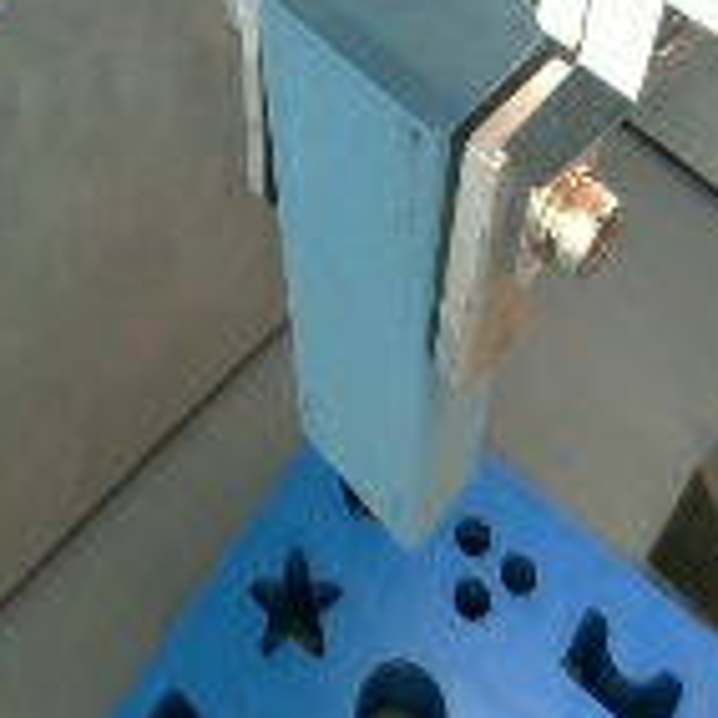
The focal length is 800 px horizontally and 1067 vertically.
Tell me the distance between the camera and the surface at (290,17).
(1) 0.59 meters (2) 0.12 meters (3) 0.35 meters (4) 0.21 meters
-> 2
Give the depth of the surface at (159,184) relative to the camera.
(1) 0.98 meters (2) 2.02 meters (3) 0.47 meters
-> 3
I want the one farther from the camera, the surface at (644,280) or the surface at (7,508).
(1) the surface at (644,280) (2) the surface at (7,508)
-> 1
I want to know how far the surface at (457,589) is from the camera.
(1) 0.82 meters (2) 0.57 meters (3) 0.40 meters (4) 1.18 meters
-> 3
